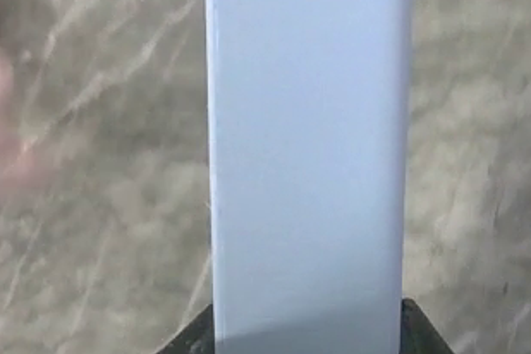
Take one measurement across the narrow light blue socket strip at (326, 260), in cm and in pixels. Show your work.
Actual size ~ 2.6 cm
Endpoints: (212, 260), (401, 260)
Apparent size = 401 - 212 = 189 px
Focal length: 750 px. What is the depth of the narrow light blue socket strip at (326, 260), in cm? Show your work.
Depth = focal length * actual size / apparent size = 750 * 2.6 / 189 = 10.3 cm
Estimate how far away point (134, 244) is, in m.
0.240
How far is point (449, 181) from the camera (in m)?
0.196
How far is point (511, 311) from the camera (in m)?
0.182
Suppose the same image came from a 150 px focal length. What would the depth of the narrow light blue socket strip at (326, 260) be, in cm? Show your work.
Depth = focal length * actual size / apparent size = 150 * 2.6 / 189 = 2.1 cm
